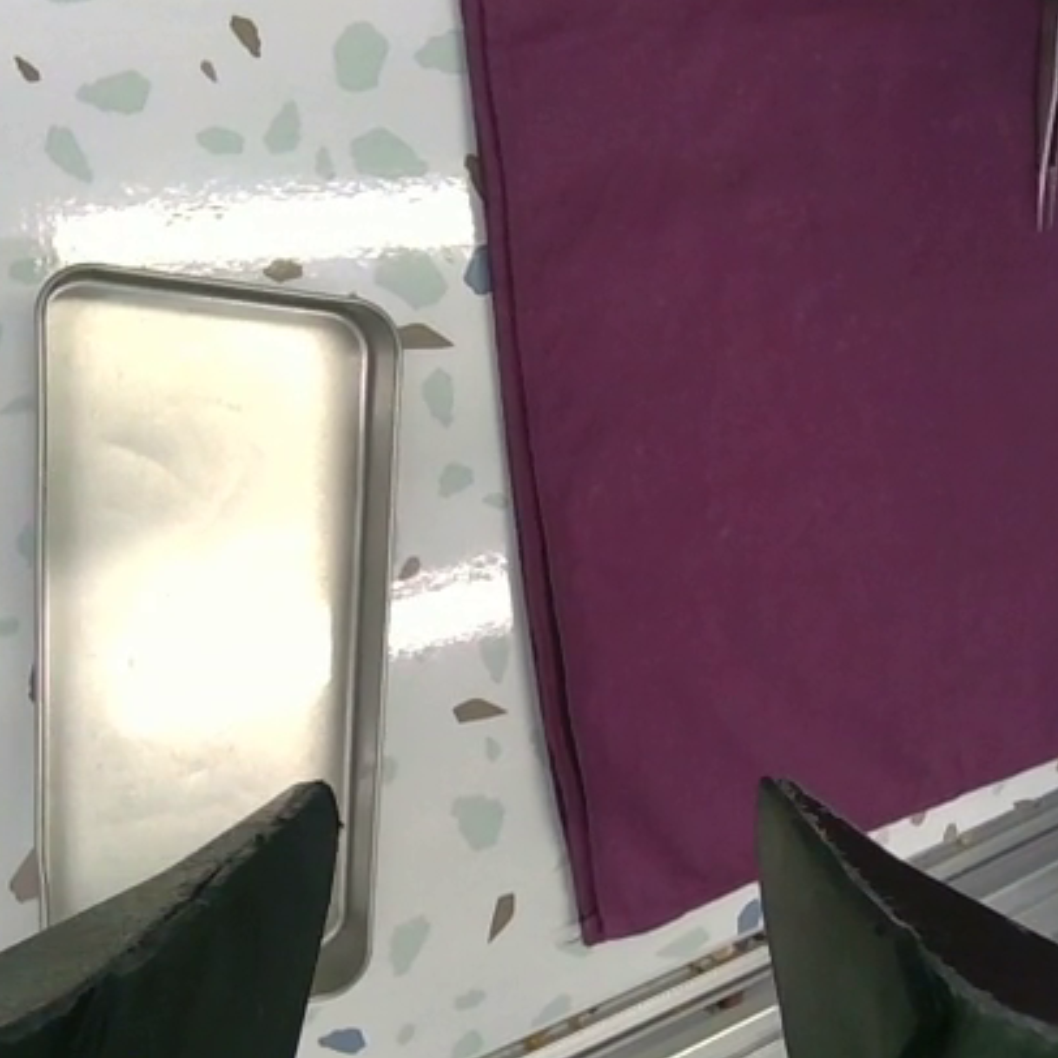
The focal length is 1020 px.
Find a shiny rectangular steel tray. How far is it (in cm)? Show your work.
Pixel: (217, 415)
Opposite edges: (39, 622), (383, 636)
Size in the image = sqrt((383 - 39)^2 + (636 - 622)^2) = 344 px
True size ≈ 9.4 cm
Depth = focal length * true size / size in the image = 1020 * 9.4 / 344 = 27.9 cm
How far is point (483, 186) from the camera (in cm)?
30.0
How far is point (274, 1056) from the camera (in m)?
0.12
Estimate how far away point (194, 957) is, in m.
0.09
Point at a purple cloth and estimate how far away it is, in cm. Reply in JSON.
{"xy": [837, 415], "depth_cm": 37.9}
